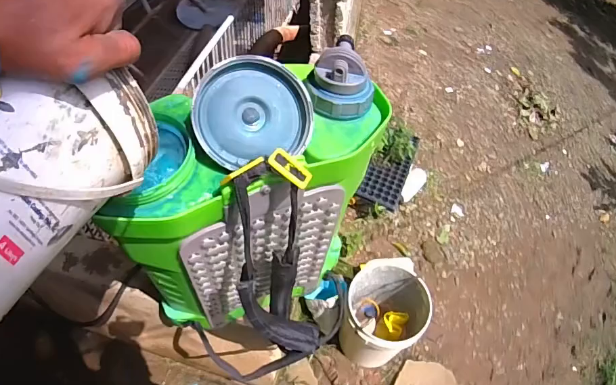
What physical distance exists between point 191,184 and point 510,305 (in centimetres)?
184.9

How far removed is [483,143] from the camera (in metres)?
2.38

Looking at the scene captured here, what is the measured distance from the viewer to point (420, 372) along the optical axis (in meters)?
1.54

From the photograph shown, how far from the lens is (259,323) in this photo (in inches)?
21.52

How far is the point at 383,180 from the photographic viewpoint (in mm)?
1921

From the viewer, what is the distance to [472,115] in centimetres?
251.0

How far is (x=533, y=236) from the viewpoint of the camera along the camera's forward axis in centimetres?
206.0

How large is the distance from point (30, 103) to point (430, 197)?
2.03m

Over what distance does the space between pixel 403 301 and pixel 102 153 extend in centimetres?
140.9

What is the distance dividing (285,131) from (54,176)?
0.918 feet

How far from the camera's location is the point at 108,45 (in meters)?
0.21

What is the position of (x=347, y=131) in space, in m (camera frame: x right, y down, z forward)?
(0.048, -0.073, 0.492)

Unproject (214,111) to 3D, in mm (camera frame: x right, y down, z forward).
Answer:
(-98, -90, 443)

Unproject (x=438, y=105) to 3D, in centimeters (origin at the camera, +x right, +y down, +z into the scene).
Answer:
(85.4, -56.8, 254.4)

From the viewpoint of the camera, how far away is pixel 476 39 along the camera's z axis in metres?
3.08

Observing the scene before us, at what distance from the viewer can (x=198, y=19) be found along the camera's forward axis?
2.18 metres

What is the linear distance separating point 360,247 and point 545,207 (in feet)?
4.21
